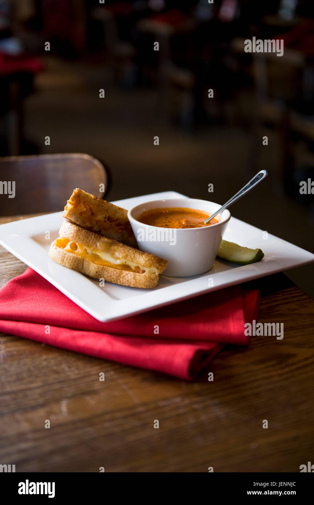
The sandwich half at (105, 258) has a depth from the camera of 82 centimetres.
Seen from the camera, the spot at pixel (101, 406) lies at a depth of 68 centimetres.
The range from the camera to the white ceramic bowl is 81 centimetres.
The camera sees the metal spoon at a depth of 86 centimetres.
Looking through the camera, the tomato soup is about 89 centimetres away.
